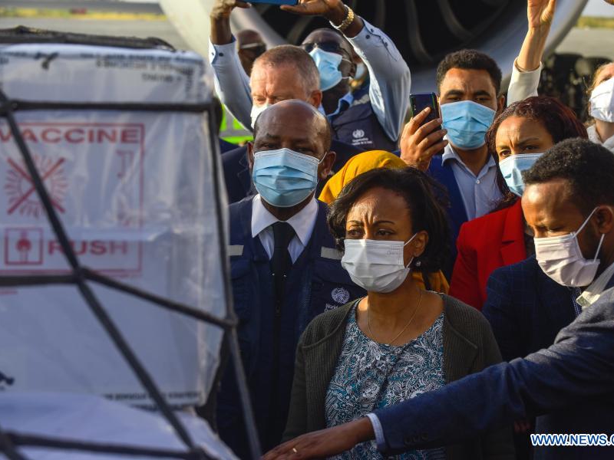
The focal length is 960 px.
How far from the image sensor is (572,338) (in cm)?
230

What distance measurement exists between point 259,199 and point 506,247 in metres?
0.81

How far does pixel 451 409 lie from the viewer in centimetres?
229

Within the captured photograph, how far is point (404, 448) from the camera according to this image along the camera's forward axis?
2266mm

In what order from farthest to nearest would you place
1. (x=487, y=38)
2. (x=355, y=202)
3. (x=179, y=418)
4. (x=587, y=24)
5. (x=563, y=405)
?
(x=587, y=24) > (x=487, y=38) > (x=355, y=202) > (x=563, y=405) > (x=179, y=418)

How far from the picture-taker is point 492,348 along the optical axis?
2571mm

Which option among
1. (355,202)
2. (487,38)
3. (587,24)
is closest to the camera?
(355,202)

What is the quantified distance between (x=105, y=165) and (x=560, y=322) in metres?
1.61

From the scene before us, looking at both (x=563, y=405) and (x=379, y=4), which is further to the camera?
(x=379, y=4)

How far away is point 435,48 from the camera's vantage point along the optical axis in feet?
19.5

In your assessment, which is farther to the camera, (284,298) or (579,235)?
(284,298)

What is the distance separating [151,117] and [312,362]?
1250mm

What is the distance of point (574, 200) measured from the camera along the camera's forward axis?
7.95ft

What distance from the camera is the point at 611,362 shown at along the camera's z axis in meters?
2.22

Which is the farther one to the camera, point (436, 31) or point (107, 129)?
point (436, 31)

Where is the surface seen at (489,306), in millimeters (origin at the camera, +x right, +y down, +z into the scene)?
(529, 222, 2787)

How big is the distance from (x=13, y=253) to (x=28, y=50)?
1.02ft

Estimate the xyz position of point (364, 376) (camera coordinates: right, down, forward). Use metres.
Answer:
(0.15, 0.39, 2.54)

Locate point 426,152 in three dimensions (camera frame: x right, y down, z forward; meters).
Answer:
(0.42, -0.27, 3.37)

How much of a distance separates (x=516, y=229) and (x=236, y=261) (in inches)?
35.7

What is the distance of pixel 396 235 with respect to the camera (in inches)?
108

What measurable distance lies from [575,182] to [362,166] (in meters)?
1.01

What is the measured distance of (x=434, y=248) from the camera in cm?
281
